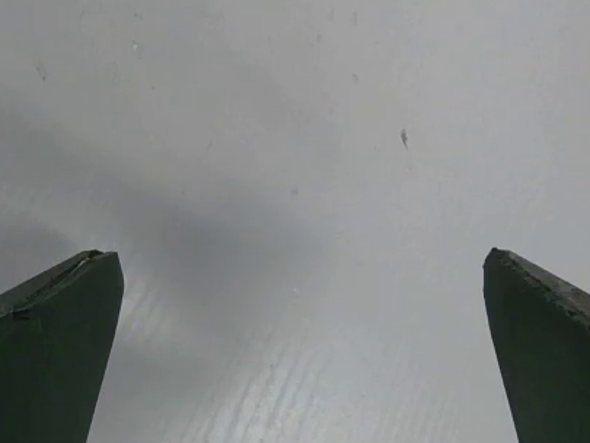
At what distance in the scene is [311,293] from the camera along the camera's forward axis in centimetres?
22.4

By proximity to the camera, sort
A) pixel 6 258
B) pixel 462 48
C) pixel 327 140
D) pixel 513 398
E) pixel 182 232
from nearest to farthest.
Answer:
1. pixel 513 398
2. pixel 6 258
3. pixel 182 232
4. pixel 327 140
5. pixel 462 48

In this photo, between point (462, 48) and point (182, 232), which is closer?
point (182, 232)

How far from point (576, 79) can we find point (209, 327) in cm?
19.9

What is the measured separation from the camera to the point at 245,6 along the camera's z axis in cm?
22.1

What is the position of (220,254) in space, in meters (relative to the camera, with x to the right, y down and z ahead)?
(-0.025, 0.011, 0.212)

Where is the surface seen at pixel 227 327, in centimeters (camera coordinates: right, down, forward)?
(-2.2, 3.5, 21.2)

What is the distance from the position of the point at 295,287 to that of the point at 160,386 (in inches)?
2.15

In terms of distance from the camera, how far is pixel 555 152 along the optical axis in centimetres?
27.4

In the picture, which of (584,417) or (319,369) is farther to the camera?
(319,369)

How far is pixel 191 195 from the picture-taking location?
210 mm

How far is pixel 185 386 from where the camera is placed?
205mm

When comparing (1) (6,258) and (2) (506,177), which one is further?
(2) (506,177)

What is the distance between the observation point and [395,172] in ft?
0.791

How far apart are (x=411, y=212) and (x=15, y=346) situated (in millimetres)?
170

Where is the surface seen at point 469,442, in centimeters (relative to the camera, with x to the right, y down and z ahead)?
(6.7, 8.5, 24.6)

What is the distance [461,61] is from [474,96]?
0.61 inches

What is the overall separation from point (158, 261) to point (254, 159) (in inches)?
1.87

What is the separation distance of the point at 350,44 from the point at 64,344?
162mm

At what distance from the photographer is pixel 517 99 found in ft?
0.879

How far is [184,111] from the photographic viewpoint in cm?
21.1

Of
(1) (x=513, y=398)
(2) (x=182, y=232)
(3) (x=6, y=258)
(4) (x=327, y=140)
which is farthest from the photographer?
(4) (x=327, y=140)

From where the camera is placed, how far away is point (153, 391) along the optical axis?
201 mm
